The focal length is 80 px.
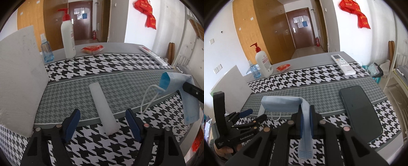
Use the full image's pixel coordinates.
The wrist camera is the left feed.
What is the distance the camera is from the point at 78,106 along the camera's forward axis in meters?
0.140

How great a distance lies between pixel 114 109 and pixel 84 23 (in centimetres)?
376.5

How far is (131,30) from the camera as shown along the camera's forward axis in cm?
94.9

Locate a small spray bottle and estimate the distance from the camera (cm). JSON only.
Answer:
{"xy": [46, 50], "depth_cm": 22.5}

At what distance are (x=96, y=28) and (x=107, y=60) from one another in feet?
10.994

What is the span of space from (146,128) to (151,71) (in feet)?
0.758

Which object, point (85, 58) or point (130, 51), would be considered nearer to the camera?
point (85, 58)

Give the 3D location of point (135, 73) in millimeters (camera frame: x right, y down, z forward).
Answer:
(95, -44, 212)

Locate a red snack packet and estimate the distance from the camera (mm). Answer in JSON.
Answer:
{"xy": [92, 49], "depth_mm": 271}

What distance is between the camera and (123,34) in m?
1.053

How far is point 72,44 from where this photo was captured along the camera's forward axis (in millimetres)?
228

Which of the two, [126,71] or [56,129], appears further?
[126,71]

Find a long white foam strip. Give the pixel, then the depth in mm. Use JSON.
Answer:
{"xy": [103, 109], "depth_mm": 129}

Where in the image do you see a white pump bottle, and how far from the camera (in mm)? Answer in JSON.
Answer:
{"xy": [68, 38], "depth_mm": 199}

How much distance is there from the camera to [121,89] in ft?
0.561

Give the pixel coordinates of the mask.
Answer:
[190,106]

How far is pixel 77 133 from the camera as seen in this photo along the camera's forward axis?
0.352 ft

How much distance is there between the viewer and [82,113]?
132 mm

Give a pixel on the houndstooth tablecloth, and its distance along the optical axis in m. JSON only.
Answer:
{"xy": [114, 66], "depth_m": 0.229}

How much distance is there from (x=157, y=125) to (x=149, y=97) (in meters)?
0.069

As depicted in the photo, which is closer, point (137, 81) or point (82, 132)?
point (82, 132)

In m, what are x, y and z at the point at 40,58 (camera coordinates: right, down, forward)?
(-0.146, -0.072, 0.132)

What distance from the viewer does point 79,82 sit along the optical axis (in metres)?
0.182
